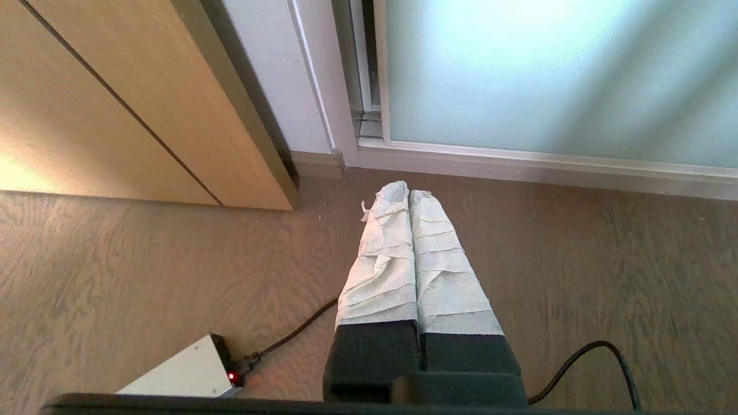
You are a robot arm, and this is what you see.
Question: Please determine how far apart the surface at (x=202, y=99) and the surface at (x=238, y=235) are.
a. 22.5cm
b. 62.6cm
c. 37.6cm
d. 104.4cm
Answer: c.

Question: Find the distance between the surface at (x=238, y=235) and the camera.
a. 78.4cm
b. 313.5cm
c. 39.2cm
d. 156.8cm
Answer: a.

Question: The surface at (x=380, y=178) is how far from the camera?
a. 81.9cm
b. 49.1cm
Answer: a.

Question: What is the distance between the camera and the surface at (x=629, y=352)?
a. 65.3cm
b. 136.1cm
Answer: a.

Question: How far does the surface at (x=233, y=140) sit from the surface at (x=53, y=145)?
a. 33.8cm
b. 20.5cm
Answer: a.

